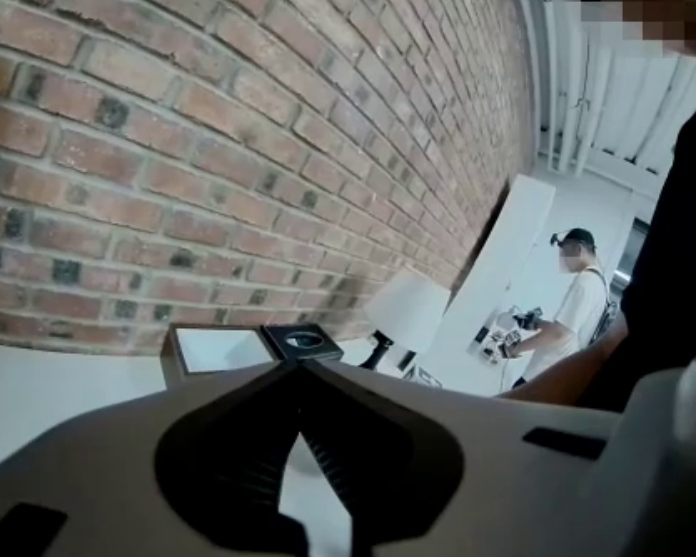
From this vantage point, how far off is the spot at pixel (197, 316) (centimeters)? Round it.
44 centimeters.
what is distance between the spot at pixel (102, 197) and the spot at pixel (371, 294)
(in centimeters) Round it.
82 centimeters.
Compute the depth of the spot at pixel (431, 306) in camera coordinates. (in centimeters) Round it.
68 centimeters.
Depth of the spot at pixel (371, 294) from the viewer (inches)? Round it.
36 inches.
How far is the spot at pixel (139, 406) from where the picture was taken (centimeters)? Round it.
6 centimeters.
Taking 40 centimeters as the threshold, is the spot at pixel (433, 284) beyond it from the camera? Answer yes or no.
Yes.
